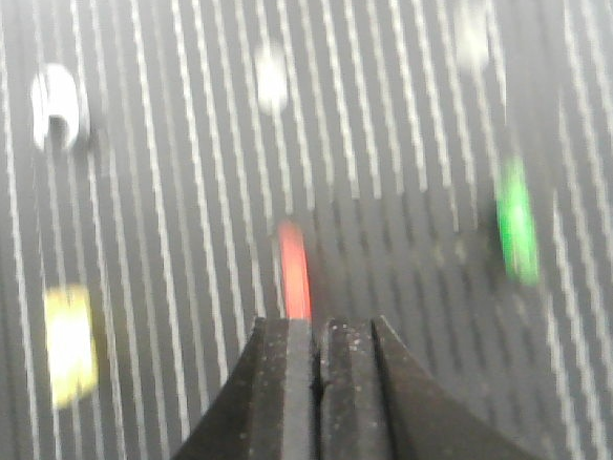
[request] Ranking the surface at (105,253) and the surface at (394,404) by distance from the camera, which comes out farther?
[reply] The surface at (105,253).
[request] How far is the surface at (199,187) located from the surface at (455,347), in millimetres?
[reply] 210 mm.
[request] I want to know how far the surface at (199,187) is from the camera. Report lengths in millimetres.
[reply] 378 mm.
[request] Say the depth of the surface at (366,246). Report lengths in millimetres.
[reply] 358 mm.
[request] How far does the camera sit from the surface at (455,347), in millimetres?
[reply] 349 mm.
